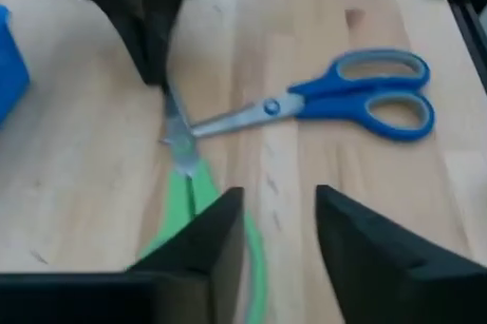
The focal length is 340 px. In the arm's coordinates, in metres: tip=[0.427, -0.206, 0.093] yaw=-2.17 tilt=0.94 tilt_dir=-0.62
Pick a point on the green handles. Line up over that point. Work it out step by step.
Green handles: at (182, 211)
Where the gripper would land: (260, 267)
Gap right in the image ~ -0.046 m
Gap up in the image ~ 0.032 m
Image right, in the arm's axes = (cos(yaw), sin(yaw)) = (cos(-2.17), sin(-2.17)) = (-0.564, -0.826)
Image up, in the arm's axes = (-sin(yaw), cos(yaw)) = (0.826, -0.564)
Move = gap right * image right + gap up * image up = -0.046 * (-0.564, -0.826) + 0.032 * (0.826, -0.564) = (0.052, 0.020) m
Goal = tip + move = (0.427, -0.206) + (0.052, 0.020) = (0.479, -0.186) m
Length of the move = sqrt(0.052**2 + 0.020**2) = 0.056 m
Lined up before moving (within 0.02 m)? 0.056 >= 0.02, so no
